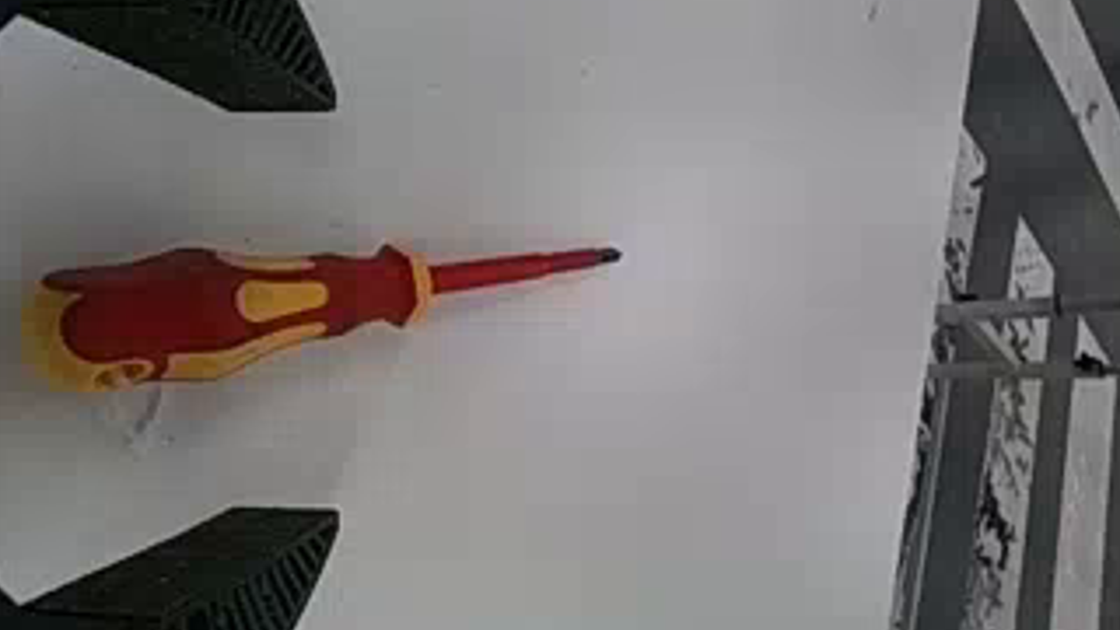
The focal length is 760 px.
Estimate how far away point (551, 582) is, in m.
0.284
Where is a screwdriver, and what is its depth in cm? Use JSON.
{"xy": [180, 316], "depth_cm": 17.8}
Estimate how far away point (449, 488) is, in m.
0.258
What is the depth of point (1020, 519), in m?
2.562
